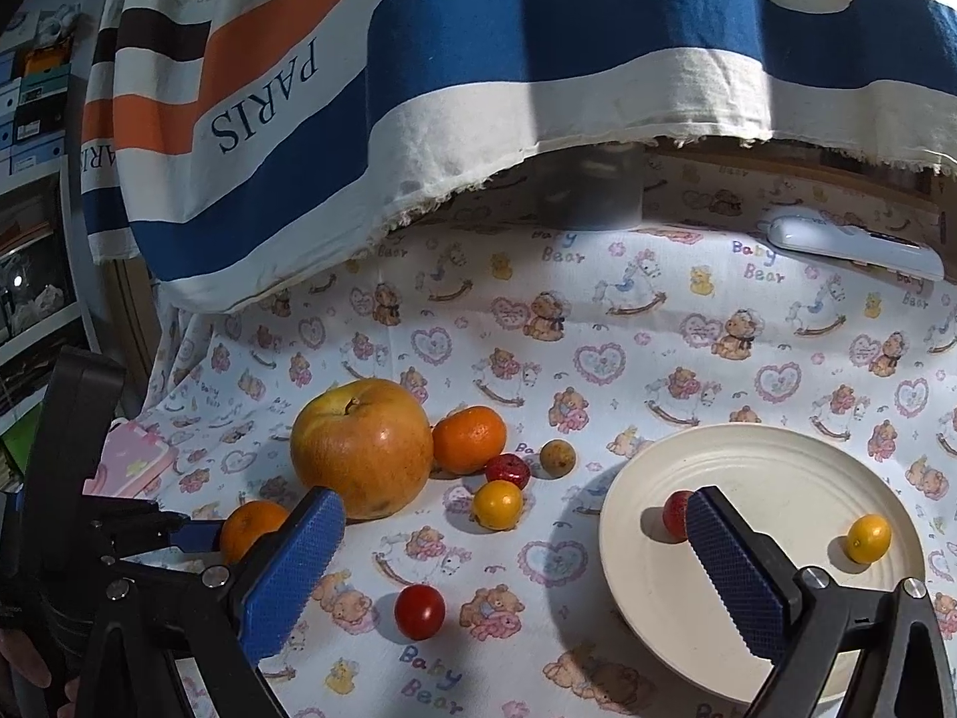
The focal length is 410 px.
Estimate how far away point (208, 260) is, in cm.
27.7
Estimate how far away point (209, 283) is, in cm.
27.5
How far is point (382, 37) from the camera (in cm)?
13.6
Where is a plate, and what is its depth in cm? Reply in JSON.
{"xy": [770, 454], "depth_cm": 23.3}
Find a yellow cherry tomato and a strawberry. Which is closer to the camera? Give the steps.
Yellow cherry tomato: at (497, 504), depth: about 21.2 cm
Strawberry: at (507, 469), depth: about 23.8 cm
Depths: 21.2 < 23.8
Closer: yellow cherry tomato
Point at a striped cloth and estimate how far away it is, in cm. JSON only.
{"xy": [516, 39], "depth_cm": 16.5}
